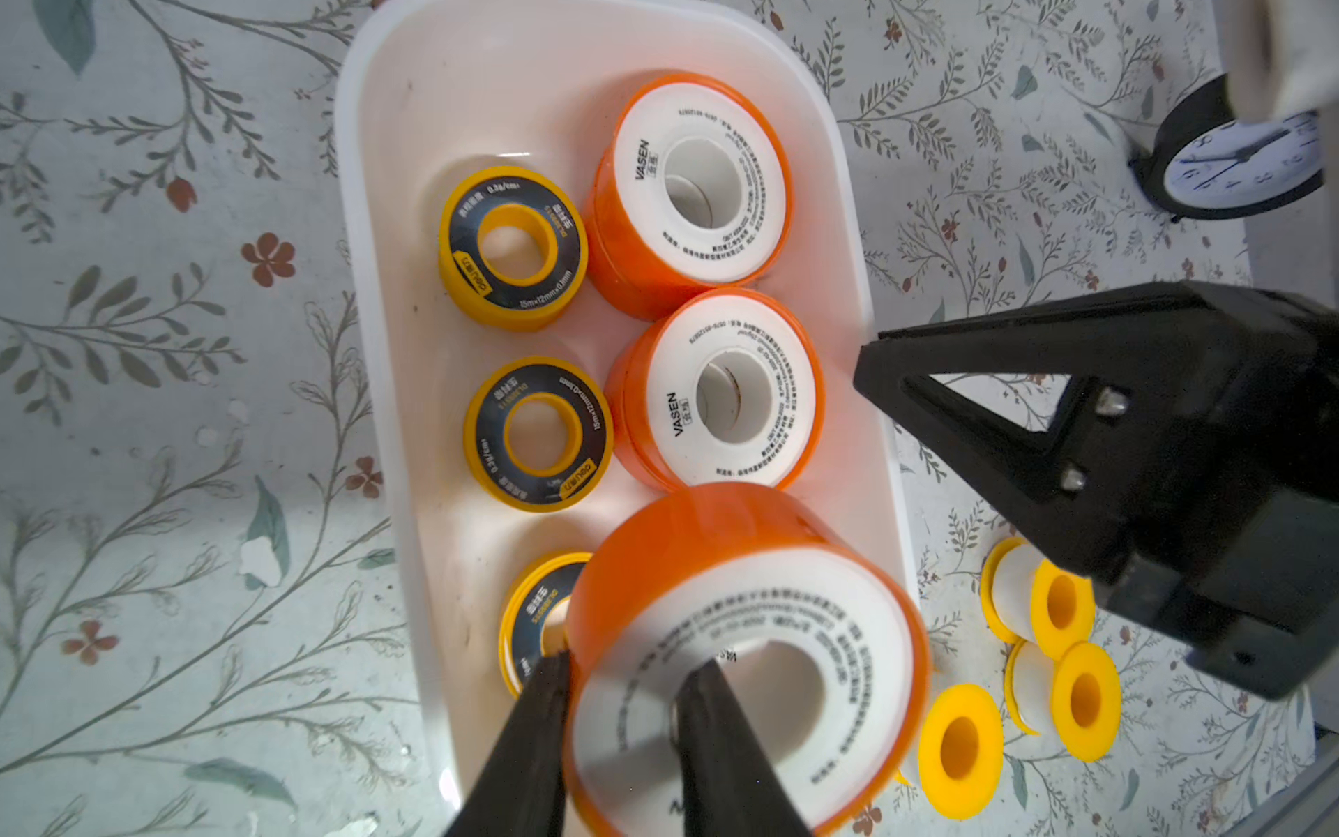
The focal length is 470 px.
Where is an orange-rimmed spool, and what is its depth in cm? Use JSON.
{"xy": [722, 568], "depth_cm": 7.2}
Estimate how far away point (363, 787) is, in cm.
16.3
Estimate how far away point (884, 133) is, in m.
0.27
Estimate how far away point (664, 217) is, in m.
0.16
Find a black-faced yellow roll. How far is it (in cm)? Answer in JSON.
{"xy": [504, 196], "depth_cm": 17.5}
